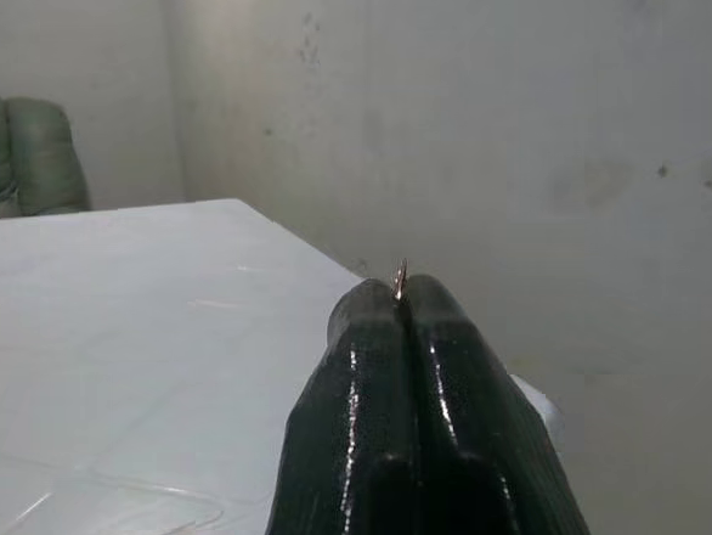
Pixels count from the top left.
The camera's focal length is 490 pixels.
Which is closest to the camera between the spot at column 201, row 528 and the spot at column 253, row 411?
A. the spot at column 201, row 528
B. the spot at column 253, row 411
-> A
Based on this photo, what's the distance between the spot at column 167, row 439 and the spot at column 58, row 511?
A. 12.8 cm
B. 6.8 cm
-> B
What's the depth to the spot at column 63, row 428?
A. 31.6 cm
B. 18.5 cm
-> A
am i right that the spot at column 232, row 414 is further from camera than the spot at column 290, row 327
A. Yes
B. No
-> B
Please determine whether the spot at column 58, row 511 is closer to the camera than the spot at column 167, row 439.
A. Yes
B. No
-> A
